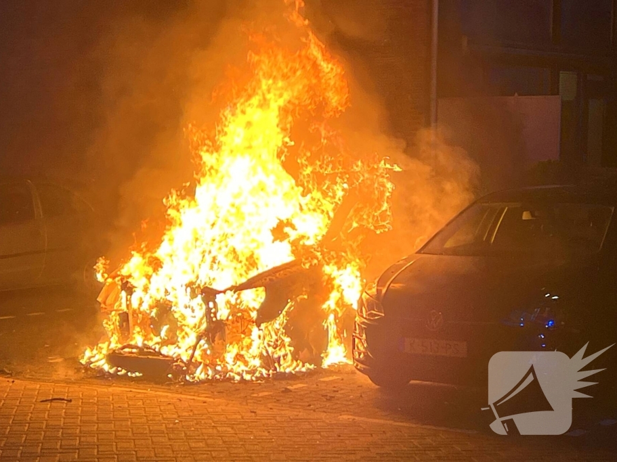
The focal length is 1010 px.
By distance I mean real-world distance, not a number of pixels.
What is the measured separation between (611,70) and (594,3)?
4.42ft

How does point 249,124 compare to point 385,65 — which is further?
point 385,65

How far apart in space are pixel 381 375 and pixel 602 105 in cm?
1315

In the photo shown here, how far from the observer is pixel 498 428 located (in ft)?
23.9

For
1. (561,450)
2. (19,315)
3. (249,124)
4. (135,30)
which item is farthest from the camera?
(135,30)

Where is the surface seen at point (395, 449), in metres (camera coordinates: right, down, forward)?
(0.57, 1.44, 6.67)

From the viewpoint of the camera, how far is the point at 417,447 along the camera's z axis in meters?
6.72

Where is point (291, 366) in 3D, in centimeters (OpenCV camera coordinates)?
(-16, 126, 937)

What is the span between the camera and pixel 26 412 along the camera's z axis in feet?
24.6

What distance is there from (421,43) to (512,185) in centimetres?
241

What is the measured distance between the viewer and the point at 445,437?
6.98 meters

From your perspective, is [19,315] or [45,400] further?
[19,315]

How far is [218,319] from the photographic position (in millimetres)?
9303

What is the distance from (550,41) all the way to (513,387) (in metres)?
12.0

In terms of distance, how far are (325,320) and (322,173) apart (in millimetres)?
1858

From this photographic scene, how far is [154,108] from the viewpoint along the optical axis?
18250 mm

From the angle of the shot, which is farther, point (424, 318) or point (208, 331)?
point (208, 331)

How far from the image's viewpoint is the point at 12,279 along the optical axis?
13.3 metres

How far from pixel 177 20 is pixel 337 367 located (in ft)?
32.5

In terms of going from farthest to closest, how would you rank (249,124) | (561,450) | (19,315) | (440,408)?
1. (19,315)
2. (249,124)
3. (440,408)
4. (561,450)

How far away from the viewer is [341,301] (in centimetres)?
997

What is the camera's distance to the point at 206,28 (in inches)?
673

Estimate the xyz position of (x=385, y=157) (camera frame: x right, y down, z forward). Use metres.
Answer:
(0.97, -0.93, 12.88)
